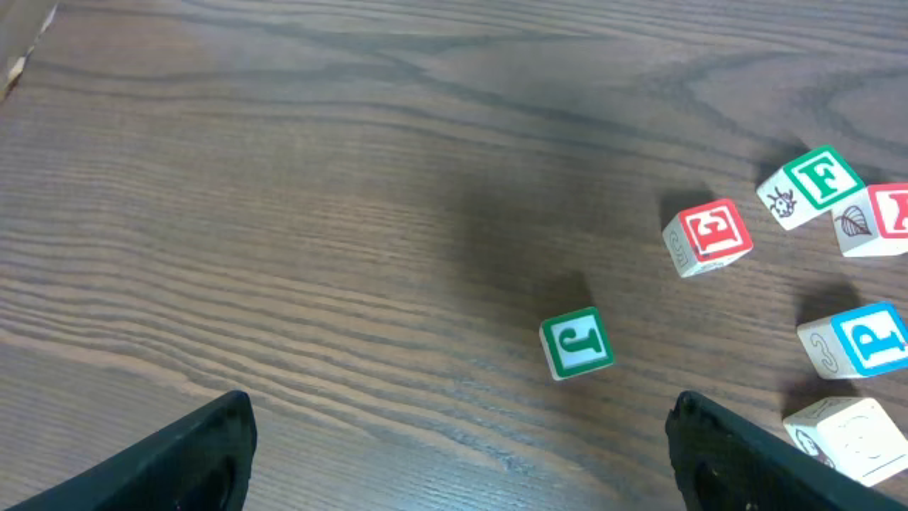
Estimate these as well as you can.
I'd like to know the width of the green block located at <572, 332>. About 1.3 in
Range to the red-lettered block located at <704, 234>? About 9.5 in
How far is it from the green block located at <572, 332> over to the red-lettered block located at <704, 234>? About 3.4 in
